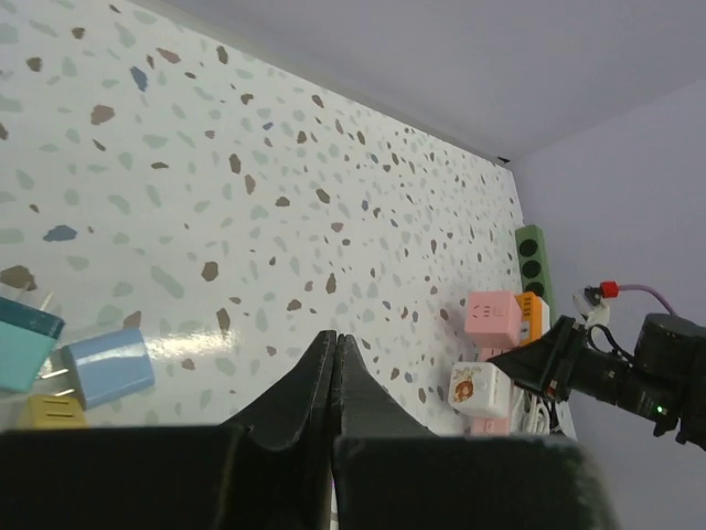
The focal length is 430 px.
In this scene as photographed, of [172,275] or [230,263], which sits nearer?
[172,275]

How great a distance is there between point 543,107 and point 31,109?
743 millimetres

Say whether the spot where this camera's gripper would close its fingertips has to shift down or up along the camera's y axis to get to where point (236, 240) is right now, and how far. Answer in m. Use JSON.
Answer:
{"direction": "up", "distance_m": 0.050}

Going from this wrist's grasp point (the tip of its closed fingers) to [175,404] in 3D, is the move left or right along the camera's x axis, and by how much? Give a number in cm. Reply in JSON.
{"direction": "left", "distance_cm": 12.8}

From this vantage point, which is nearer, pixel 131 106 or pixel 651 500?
pixel 131 106

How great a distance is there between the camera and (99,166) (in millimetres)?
317

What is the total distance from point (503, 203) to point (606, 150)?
23.6 centimetres

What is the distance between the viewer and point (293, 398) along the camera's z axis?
8.9 centimetres

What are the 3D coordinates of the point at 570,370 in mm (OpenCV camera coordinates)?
(253, 122, 513)

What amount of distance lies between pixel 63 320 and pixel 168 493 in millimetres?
281

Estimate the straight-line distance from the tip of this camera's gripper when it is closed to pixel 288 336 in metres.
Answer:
0.27

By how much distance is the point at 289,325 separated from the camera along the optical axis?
41.0 centimetres

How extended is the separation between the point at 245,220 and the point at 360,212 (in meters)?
0.17

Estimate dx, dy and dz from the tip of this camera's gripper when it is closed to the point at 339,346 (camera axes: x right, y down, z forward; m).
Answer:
(0.002, -0.002, -0.021)

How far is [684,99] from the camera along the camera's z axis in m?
0.79

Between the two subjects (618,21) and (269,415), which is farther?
(618,21)

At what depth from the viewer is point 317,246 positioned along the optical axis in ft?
1.52

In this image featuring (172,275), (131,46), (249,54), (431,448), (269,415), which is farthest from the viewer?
(249,54)

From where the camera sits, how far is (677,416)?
45.8cm

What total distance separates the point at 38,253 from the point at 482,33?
523 mm

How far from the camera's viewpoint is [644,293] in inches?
32.40

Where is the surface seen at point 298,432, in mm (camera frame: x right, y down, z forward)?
(-10, 26, 69)

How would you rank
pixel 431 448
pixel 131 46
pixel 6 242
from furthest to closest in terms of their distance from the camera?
pixel 131 46
pixel 6 242
pixel 431 448

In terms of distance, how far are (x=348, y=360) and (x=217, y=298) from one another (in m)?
0.28

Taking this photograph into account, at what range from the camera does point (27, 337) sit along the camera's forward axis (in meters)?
0.24

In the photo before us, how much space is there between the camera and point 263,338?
1.263 ft

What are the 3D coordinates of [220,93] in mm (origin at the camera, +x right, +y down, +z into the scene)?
(-137, -171, 417)
